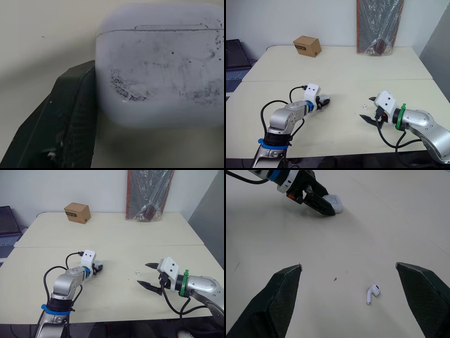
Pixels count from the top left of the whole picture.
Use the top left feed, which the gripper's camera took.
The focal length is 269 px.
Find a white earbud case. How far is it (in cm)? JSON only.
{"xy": [169, 64], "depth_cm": 8.2}
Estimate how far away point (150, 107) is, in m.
0.080
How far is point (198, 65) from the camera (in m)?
0.082
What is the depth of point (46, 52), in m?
0.107
